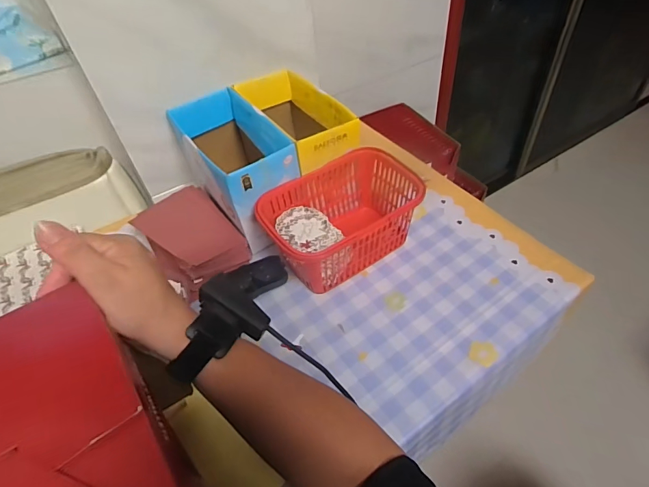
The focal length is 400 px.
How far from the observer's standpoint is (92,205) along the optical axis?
0.697 meters

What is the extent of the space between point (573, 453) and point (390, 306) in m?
0.803

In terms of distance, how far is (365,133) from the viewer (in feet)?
2.788

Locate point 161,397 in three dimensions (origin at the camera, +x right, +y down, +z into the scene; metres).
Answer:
(-0.195, 0.186, 0.500)

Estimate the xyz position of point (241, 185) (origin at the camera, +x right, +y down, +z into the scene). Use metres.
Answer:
(-0.112, -0.078, 0.555)

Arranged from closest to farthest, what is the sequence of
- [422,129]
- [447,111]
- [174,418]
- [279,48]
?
[174,418]
[279,48]
[422,129]
[447,111]

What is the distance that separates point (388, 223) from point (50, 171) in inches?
20.61

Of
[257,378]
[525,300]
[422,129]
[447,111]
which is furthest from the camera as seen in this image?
[447,111]

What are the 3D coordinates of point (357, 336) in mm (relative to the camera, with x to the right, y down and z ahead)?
(45, 124, 534)

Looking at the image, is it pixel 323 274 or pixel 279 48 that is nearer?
pixel 323 274

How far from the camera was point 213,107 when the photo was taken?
2.293 ft

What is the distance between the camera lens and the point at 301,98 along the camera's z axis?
72.2 cm

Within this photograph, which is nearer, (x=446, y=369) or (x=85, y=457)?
(x=85, y=457)

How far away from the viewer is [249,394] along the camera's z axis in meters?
0.315

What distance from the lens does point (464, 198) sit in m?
0.693

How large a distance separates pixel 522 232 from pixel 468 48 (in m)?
1.217

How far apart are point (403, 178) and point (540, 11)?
1.215 metres

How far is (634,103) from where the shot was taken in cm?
219.8

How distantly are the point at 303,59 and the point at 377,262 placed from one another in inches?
16.03

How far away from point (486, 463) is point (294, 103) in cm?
110.7

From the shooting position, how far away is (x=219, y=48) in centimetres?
68.6

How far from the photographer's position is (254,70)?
72.6 centimetres

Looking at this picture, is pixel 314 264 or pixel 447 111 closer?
pixel 314 264
